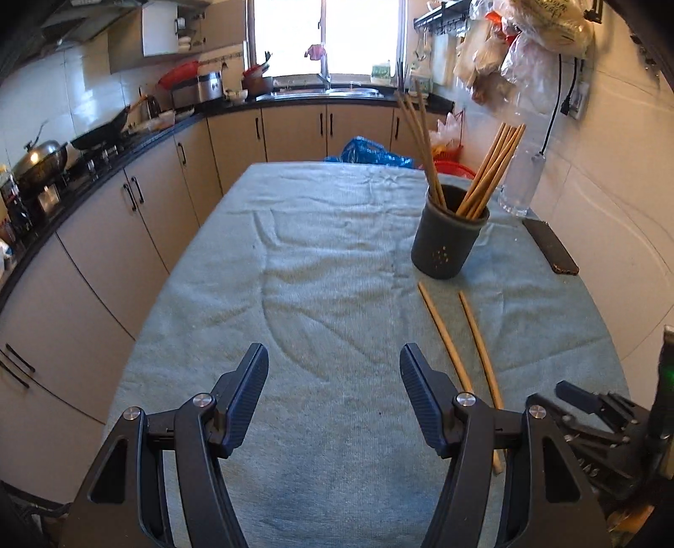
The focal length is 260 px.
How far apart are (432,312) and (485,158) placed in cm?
21.2

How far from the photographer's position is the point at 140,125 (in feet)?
3.110

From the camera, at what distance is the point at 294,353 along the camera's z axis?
0.813ft

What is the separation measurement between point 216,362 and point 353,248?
23.1 cm

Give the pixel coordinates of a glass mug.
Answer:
(520, 186)

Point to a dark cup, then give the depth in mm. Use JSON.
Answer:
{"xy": [449, 238], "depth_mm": 275}

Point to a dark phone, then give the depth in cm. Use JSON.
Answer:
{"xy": [550, 247], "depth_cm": 37.9}

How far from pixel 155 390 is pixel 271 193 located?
390 millimetres

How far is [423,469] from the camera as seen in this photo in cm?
16.8

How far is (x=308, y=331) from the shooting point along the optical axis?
266mm

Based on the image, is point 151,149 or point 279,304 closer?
point 279,304

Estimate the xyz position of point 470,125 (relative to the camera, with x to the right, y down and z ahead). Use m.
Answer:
(0.653, -0.746, 0.954)

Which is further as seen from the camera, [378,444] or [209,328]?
[209,328]

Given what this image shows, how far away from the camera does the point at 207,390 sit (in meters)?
0.211

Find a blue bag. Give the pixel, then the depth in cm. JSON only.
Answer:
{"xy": [371, 154], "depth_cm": 84.3}

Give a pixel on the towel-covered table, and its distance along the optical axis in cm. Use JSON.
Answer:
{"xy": [329, 274], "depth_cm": 32.3}

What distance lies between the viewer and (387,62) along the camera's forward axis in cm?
134.5

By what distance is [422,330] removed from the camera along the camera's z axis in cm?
26.9

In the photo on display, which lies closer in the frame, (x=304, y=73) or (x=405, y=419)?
(x=405, y=419)

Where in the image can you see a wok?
(40, 158)

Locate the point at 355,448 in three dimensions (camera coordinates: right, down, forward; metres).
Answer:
(0.018, 0.140, 0.184)

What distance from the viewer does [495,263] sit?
1.146 ft

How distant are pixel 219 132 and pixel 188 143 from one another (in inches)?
10.04
